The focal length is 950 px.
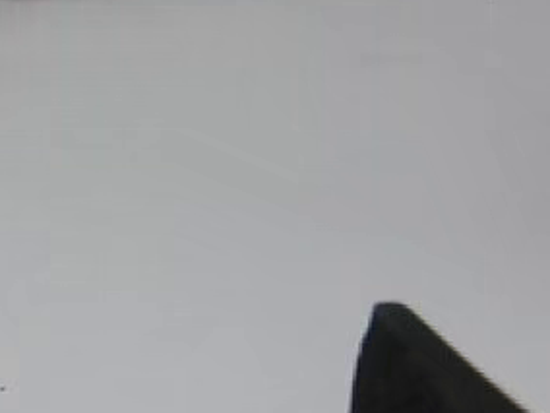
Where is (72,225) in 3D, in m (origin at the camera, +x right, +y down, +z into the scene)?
(-0.082, 0.008, 0.379)

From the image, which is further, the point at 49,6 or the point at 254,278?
the point at 49,6

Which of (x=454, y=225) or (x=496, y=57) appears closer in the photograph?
(x=454, y=225)

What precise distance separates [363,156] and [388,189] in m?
0.02

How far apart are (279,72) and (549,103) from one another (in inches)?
4.74

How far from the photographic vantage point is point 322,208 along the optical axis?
39.3cm

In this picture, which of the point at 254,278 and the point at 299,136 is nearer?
the point at 254,278

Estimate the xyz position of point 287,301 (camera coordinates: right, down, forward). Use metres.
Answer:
(0.005, 0.036, 0.364)

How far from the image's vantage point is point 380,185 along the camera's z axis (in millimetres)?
403

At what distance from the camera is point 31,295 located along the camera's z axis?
0.36 m

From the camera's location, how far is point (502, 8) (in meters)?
0.48

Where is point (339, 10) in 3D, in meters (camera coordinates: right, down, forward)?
(0.032, -0.097, 0.473)

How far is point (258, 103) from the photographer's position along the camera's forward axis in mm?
428

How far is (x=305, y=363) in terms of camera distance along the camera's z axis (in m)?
0.35

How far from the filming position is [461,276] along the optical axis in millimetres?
376

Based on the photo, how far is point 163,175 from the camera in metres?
0.40

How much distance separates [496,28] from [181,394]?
24.7cm

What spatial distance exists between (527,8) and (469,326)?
19.3cm

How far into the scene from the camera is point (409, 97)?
1.434 ft

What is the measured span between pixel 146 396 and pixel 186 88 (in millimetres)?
154

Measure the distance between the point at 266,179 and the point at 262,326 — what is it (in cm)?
7.2
